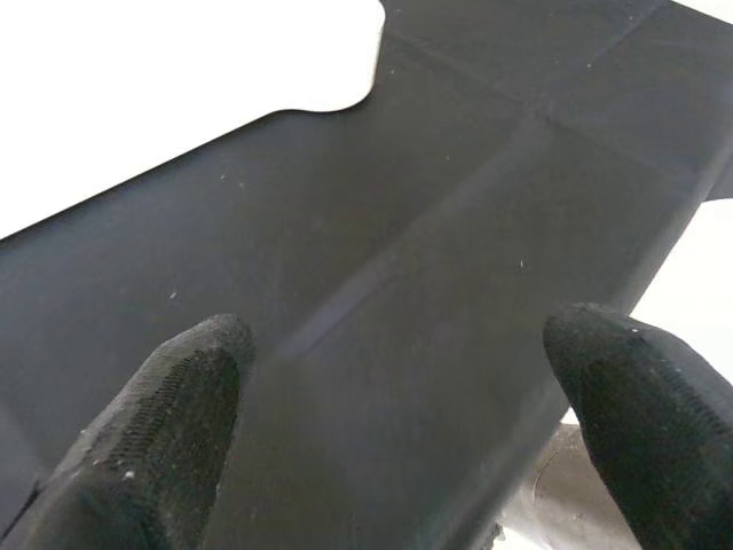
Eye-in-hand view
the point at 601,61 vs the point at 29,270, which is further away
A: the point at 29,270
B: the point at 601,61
B

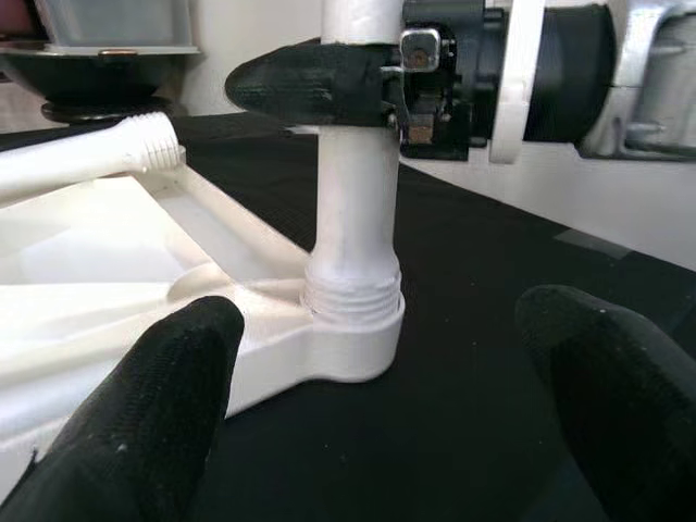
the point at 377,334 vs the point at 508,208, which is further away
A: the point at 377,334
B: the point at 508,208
B

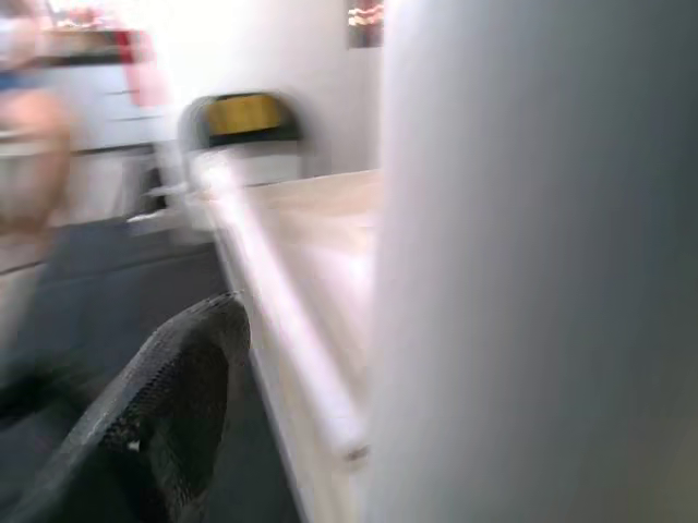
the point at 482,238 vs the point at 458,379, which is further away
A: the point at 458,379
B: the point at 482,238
B

